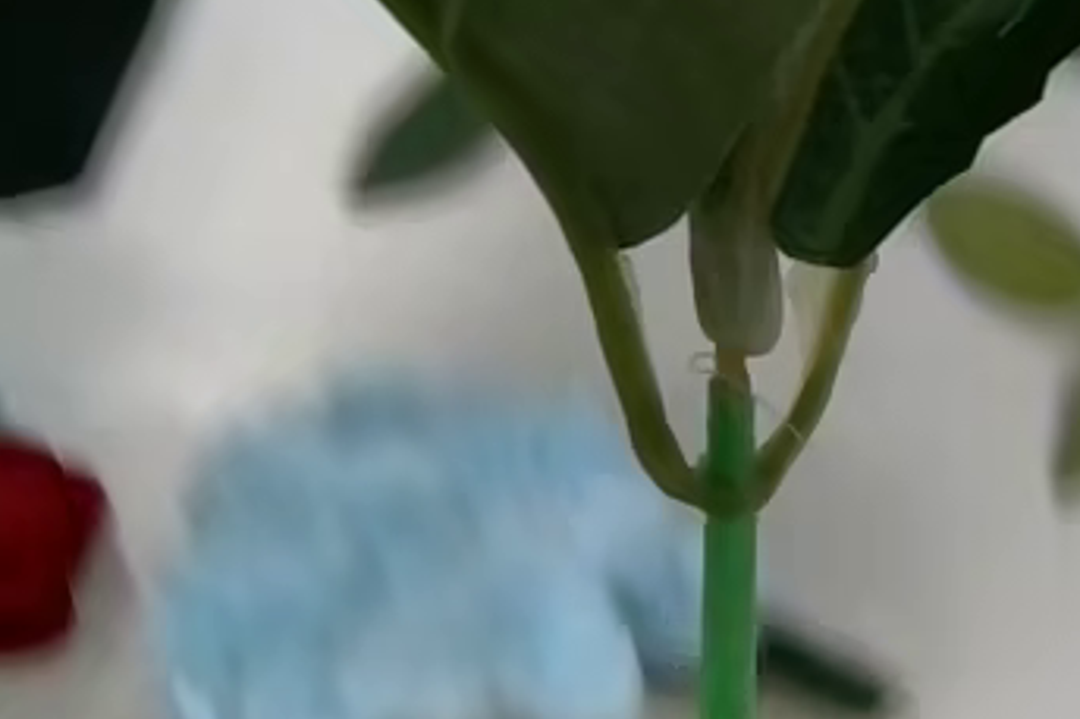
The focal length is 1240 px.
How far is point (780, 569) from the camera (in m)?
0.38
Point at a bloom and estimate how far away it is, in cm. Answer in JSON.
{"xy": [356, 579], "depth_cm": 26.5}
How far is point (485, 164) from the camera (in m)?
0.47
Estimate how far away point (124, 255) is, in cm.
48.5
